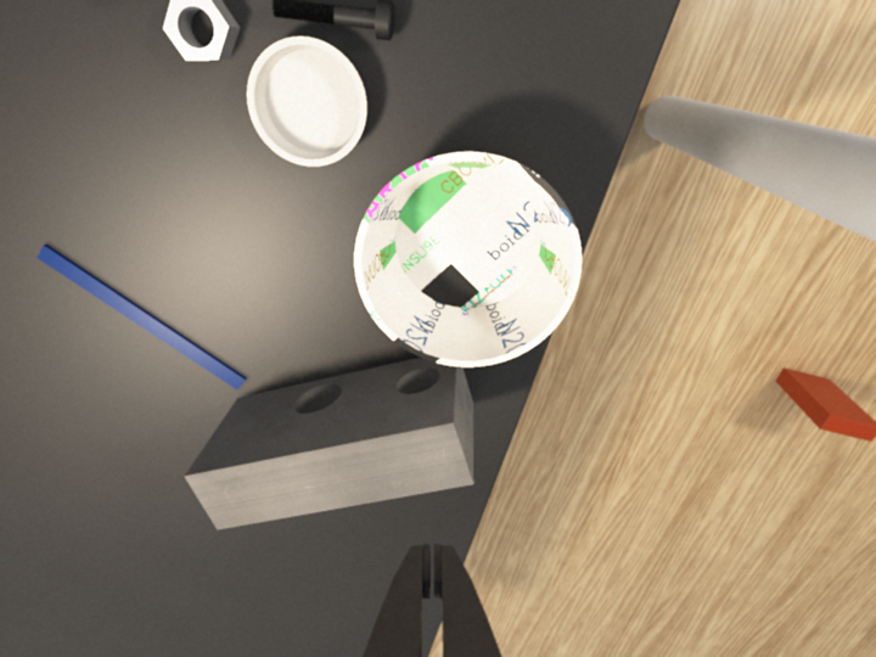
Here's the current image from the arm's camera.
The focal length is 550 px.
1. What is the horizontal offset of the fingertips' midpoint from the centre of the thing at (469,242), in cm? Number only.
1.1
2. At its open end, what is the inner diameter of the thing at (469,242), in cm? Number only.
12.1
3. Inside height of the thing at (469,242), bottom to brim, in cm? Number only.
5.1
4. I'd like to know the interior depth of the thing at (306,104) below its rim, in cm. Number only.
1.3
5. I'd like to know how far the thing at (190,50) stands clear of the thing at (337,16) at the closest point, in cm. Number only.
2.4
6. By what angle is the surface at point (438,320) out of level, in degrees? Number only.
72
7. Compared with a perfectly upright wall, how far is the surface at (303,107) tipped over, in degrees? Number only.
90
